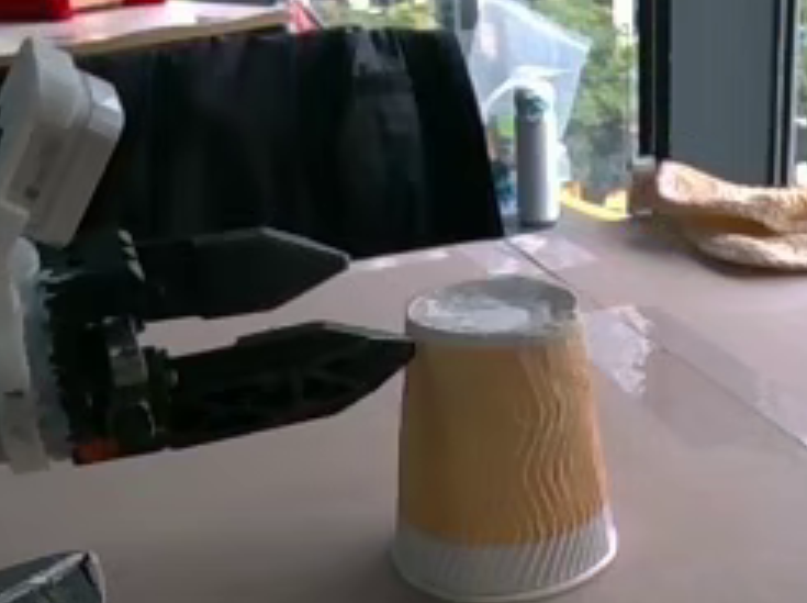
(1) How wide is the cup near (502, 486) from the gripper's point of view? I need it in millimeters. Answer in JSON.
Solution: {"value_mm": 60}
(2) Length of the cup near (502, 486) (longest side)? I need it in millimeters. Answer in JSON.
Solution: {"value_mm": 100}
